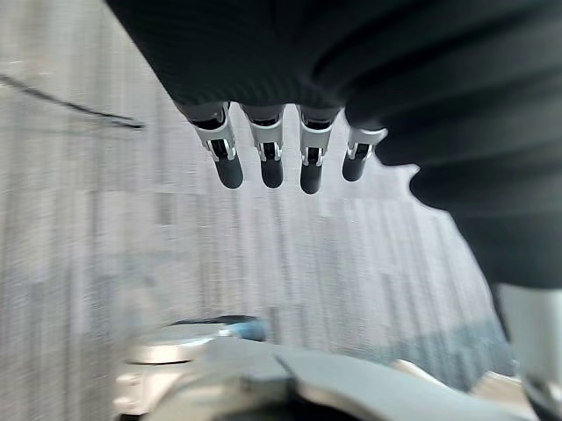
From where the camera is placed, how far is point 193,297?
1.742ft

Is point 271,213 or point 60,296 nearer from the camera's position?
point 60,296

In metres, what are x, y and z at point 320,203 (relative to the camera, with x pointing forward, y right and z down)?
(0.731, 0.090, -0.041)

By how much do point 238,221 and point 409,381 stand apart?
521 mm

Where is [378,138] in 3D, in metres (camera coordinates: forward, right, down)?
(0.143, 0.048, -0.043)

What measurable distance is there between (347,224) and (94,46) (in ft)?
2.365

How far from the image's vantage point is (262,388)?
0.393 feet

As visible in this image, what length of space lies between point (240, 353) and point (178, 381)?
33 millimetres

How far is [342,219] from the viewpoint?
75.2cm

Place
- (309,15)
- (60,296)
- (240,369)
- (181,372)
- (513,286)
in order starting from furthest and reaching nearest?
1. (60,296)
2. (181,372)
3. (240,369)
4. (513,286)
5. (309,15)

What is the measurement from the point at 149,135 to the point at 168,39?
23.10 inches

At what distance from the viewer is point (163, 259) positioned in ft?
1.737

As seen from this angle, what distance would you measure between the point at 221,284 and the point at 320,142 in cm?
47.2

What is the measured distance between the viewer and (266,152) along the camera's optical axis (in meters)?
0.163

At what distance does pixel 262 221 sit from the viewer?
2.082 ft

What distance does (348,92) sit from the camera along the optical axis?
0.211 ft

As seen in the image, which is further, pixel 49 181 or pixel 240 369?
pixel 49 181

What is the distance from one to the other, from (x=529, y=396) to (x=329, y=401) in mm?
72

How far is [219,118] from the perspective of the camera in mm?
115

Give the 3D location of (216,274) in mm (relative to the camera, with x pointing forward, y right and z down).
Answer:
(560, -152, 117)

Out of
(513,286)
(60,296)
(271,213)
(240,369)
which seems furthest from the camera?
(271,213)

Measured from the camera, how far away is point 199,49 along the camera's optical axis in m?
0.065

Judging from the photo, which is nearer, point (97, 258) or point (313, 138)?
point (313, 138)
